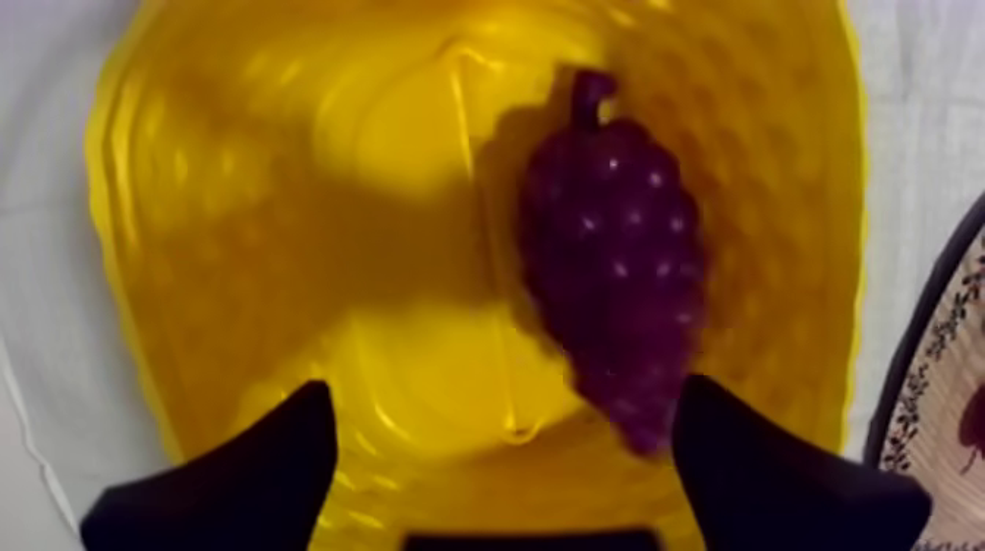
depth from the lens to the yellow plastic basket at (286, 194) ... 21 cm
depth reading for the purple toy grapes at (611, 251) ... 18 cm
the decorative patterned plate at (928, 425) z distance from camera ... 25 cm
